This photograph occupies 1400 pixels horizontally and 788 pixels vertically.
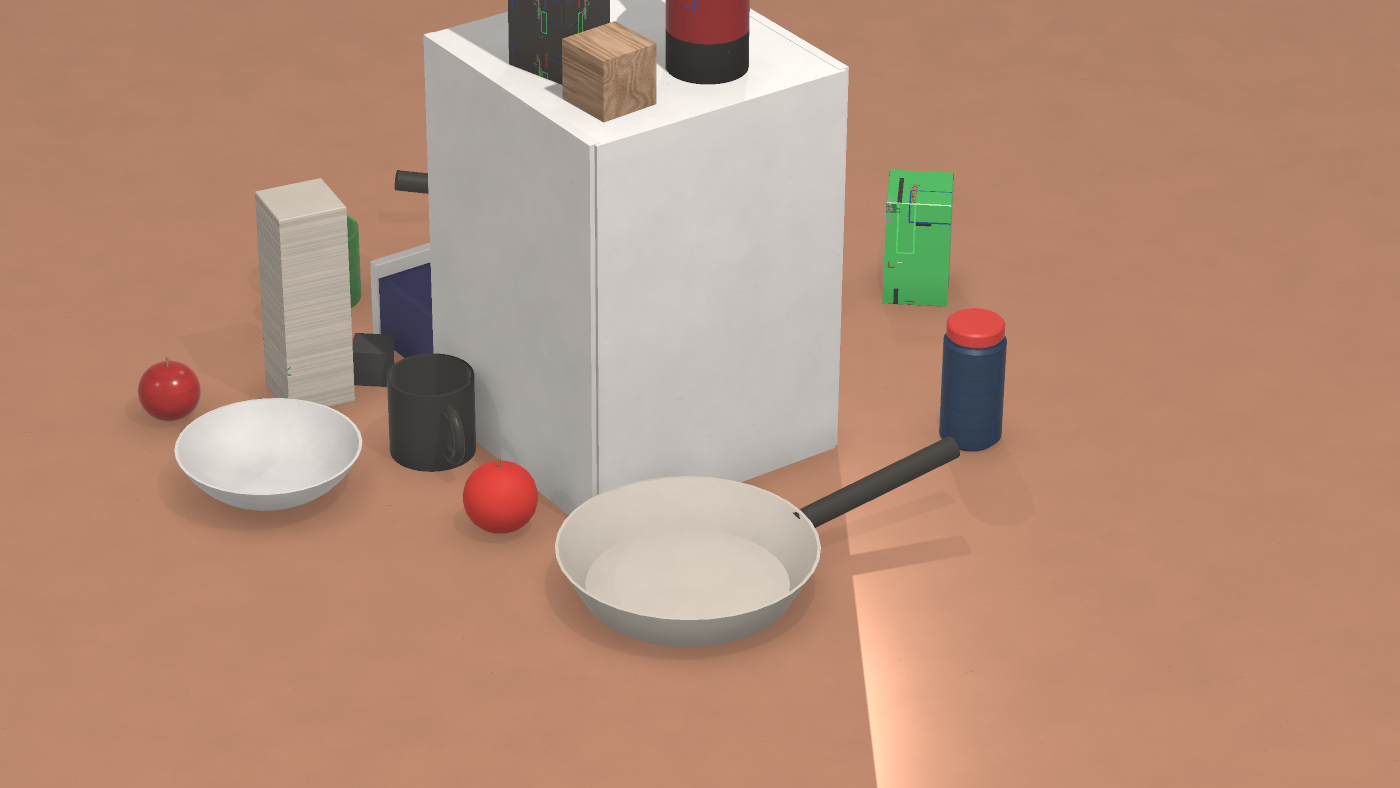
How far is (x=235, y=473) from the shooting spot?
11.822 ft

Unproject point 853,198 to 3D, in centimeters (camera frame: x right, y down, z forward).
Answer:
(16.6, -21.2, 410.9)

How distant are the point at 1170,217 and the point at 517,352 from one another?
0.875m

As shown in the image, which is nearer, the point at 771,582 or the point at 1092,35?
the point at 771,582

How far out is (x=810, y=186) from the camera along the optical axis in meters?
3.493

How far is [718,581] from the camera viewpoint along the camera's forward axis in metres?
3.450

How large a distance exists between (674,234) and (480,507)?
31.4 cm

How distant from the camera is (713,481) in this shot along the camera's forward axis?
352.4 centimetres

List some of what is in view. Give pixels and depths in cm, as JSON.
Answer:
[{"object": "mug", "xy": [431, 412], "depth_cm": 358.3}]

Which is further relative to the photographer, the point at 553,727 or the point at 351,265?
the point at 351,265

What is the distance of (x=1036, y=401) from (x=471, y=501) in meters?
0.601

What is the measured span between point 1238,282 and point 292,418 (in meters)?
1.011

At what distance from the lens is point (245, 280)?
3.940 metres

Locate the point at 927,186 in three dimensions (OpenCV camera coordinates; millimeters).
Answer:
(232, -212, 3879)

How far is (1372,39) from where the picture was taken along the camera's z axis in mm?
4469

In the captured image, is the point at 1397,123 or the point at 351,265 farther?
the point at 1397,123

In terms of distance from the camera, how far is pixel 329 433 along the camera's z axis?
362.3 centimetres

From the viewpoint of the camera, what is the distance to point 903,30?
448.0 centimetres
